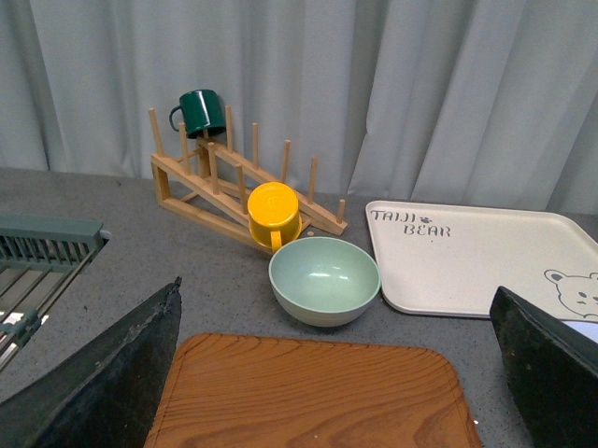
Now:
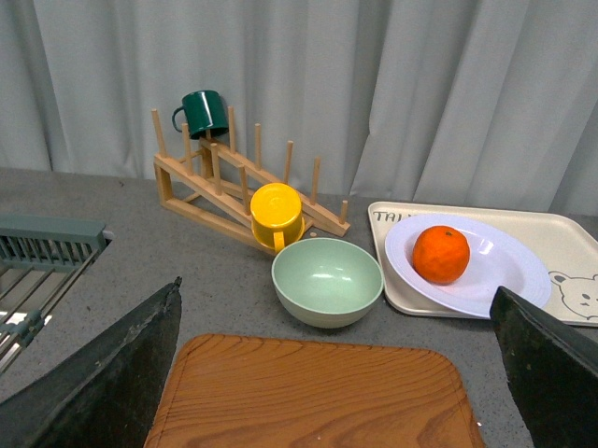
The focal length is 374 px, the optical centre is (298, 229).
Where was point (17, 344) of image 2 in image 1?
[14, 344]
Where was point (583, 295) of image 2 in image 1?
[580, 293]
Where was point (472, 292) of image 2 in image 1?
[469, 291]
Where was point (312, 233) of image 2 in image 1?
[309, 232]
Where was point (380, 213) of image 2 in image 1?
[378, 212]
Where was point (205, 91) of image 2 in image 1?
[202, 91]
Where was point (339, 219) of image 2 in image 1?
[337, 218]
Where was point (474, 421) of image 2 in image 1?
[470, 419]
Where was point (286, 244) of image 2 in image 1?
[283, 243]
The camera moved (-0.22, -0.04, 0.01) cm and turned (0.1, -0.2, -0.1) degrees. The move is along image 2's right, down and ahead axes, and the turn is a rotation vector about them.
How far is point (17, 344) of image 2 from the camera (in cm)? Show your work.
Same point in image 1: (14, 344)
Lens distortion: small
Corrected for the turn = (14, 344) rotated by (-0.1, 0.2, 0.1) degrees = (16, 344)
Parallax in x = 16 − 17 = -1 px, too small to triangulate
Depth ≈ 45.1 cm
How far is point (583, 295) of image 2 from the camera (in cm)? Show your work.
Same point in image 1: (580, 293)
Lens distortion: small
Corrected for the turn = (580, 293) rotated by (-0.1, 0.2, 0.1) degrees = (582, 294)
Parallax in x = 582 − 583 = -1 px, too small to triangulate
Depth ≈ 53.7 cm
